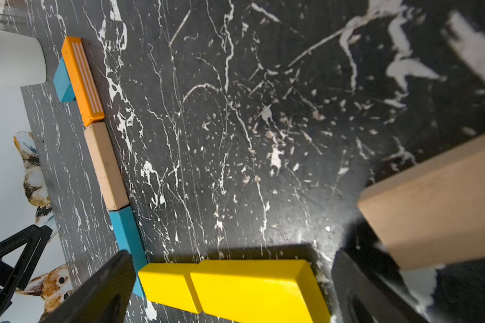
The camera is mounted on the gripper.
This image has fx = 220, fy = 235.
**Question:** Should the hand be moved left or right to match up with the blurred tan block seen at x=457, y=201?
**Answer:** Right

